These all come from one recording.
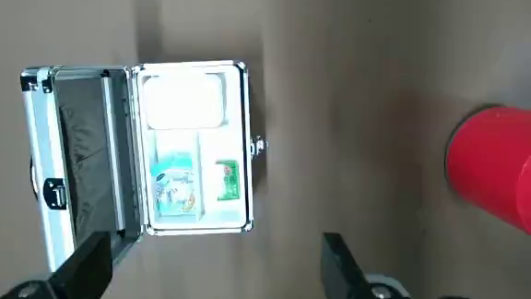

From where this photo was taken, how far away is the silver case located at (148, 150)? 52.9 centimeters
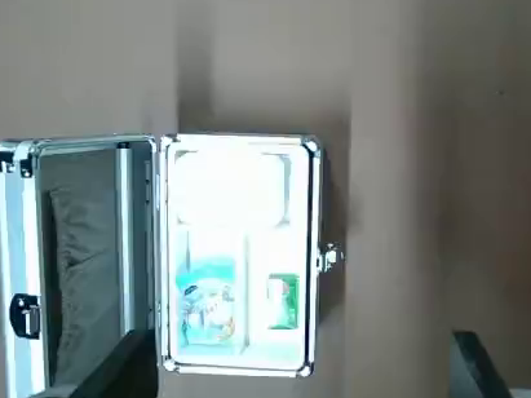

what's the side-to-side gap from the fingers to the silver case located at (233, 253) 10.6 centimeters left
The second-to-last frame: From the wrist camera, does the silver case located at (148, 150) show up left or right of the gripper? left
